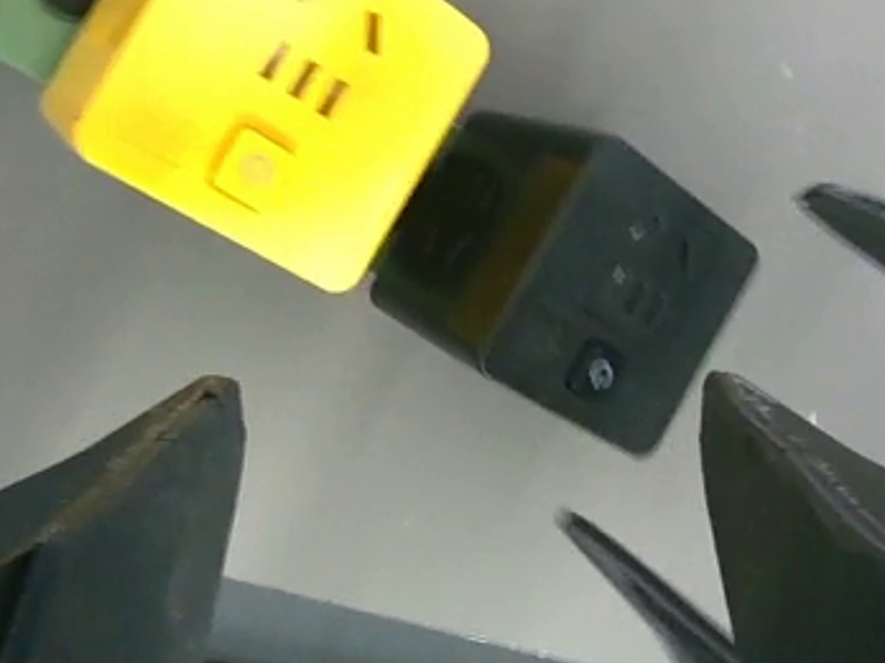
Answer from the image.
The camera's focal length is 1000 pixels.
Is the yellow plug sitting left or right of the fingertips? left
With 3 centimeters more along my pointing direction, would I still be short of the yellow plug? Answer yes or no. yes
